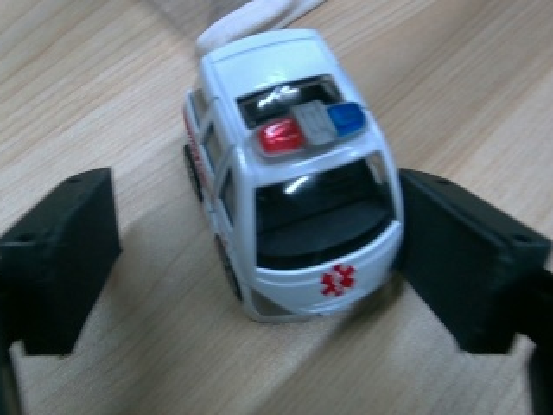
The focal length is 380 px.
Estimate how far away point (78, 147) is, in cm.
11.4
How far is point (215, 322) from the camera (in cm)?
9.4
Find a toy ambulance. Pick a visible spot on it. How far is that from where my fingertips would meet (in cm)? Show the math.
Where the fingertips would meet: pixel (246, 191), depth ~ 10.8 cm
Toy ambulance: pixel (289, 159), depth ~ 7.5 cm
Forward = object depth - fingertip depth = 7.5 - 10.8 = -3.3 cm
Right of the fingertips ~ 0.7 cm
Down from the fingertips ~ -0.5 cm
Distance = sqrt(forward**2 + right**2 + down**2) = sqrt((-3.3)**2 + 0.7**2 + (-0.5)**2) = 3.4 cm
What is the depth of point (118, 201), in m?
0.107
